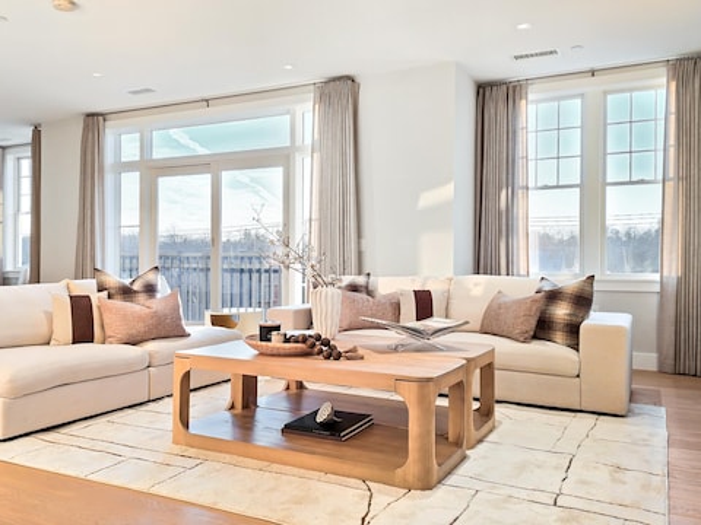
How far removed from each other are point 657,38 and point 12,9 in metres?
4.72

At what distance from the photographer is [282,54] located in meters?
5.35

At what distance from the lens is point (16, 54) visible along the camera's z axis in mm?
5234

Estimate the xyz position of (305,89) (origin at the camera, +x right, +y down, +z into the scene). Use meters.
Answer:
(-0.44, -1.69, 6.25)

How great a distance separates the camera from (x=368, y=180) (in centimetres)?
596

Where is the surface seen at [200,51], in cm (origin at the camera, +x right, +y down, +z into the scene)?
(-124, -175, 526)

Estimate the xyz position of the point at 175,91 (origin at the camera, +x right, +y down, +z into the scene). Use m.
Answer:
(-1.78, -1.75, 6.47)

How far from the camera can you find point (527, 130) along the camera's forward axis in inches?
240

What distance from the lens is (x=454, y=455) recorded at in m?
2.80

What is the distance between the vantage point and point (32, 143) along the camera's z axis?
7.88 metres

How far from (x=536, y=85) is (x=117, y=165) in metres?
4.76

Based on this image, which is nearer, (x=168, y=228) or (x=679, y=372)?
(x=679, y=372)

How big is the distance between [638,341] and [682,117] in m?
1.92

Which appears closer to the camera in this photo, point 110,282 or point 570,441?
point 570,441

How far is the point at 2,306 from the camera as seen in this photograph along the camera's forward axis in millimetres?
3657

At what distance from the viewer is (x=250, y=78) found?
603 centimetres

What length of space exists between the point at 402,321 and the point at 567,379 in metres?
1.25

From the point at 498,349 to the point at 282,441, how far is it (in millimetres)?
1749

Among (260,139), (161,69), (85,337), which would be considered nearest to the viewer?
(85,337)

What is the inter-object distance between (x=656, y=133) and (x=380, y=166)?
2413 millimetres

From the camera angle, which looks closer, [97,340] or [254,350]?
[254,350]

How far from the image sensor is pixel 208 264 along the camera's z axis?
23.1 ft

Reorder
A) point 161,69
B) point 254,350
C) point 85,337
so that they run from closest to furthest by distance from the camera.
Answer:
1. point 254,350
2. point 85,337
3. point 161,69
